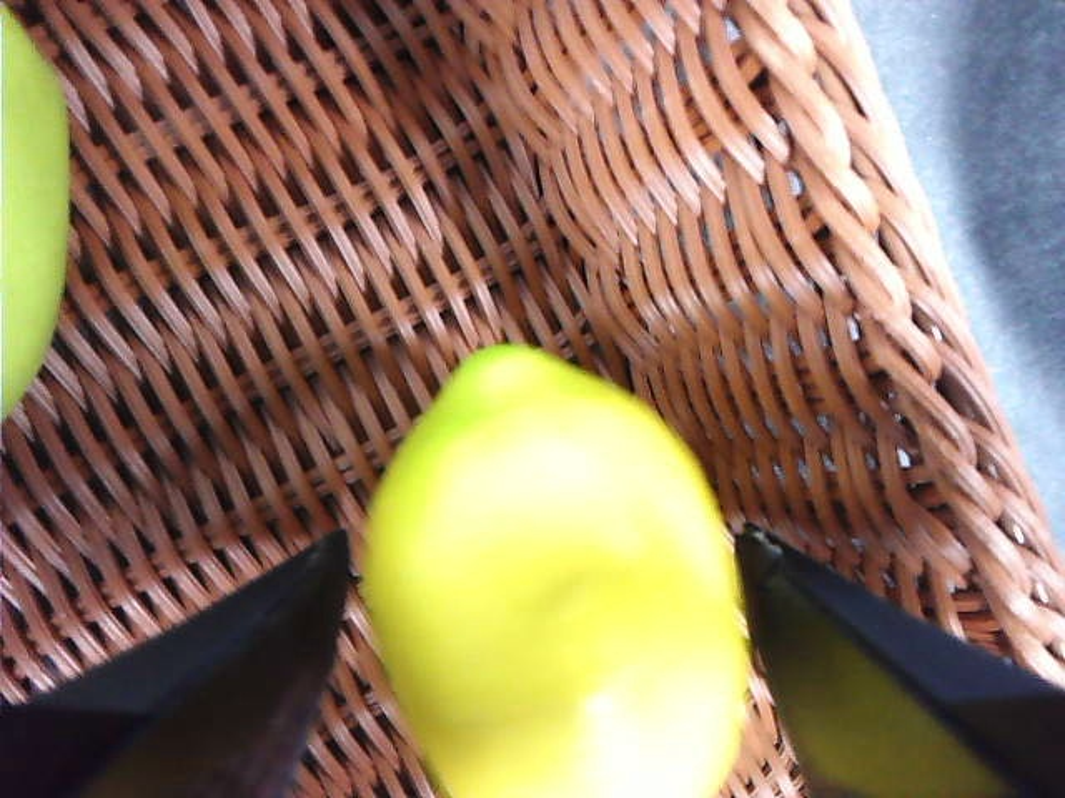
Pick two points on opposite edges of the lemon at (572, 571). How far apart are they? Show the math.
True size ≈ 5.3 cm
Opposite edges: (363, 571), (738, 571)
Apparent size = 738 - 363 = 375 px
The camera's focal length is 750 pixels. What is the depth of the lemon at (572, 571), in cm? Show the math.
Depth = focal length · true size / apparent size = 750 · 5.3 / 375 = 10.6 cm
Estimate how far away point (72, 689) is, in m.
0.081
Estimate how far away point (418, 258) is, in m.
0.146
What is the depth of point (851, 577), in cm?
13.6
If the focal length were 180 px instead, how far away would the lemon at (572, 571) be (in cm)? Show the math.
Depth = focal length · true size / apparent size = 180 · 5.3 / 375 = 2.5 cm
